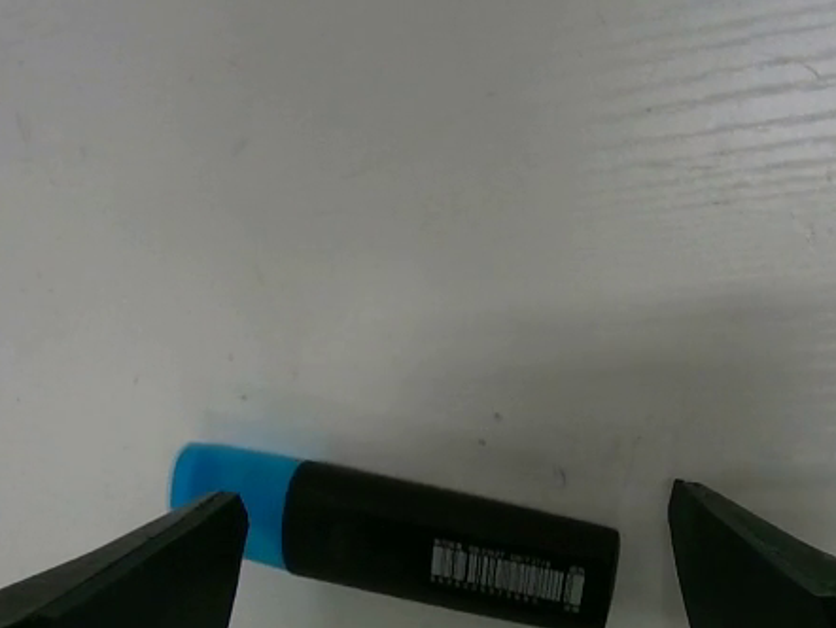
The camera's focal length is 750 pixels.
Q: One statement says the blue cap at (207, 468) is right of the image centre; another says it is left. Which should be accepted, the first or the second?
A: the second
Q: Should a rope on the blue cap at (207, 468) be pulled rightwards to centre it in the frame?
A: yes
